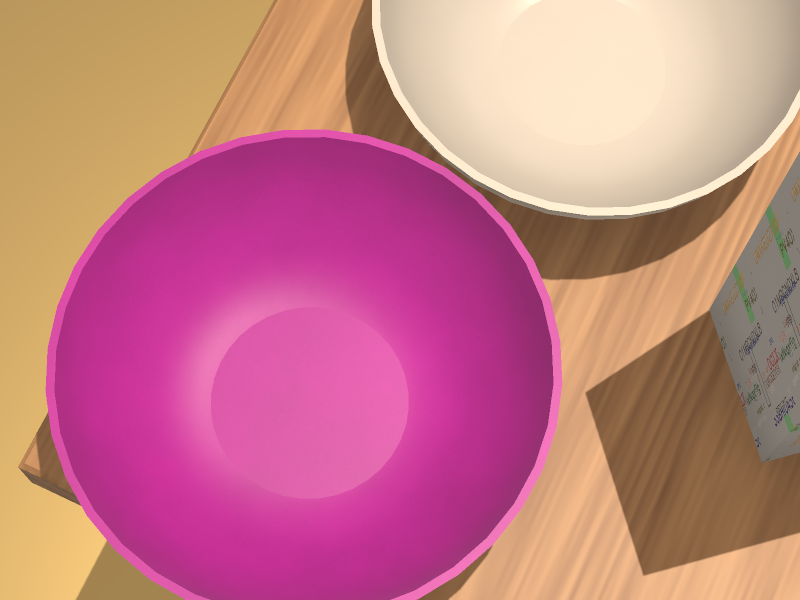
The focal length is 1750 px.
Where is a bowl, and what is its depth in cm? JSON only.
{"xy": [304, 372], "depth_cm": 64.3}
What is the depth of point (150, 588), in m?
1.44
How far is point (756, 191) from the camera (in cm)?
67.2
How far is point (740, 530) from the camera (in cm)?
63.0
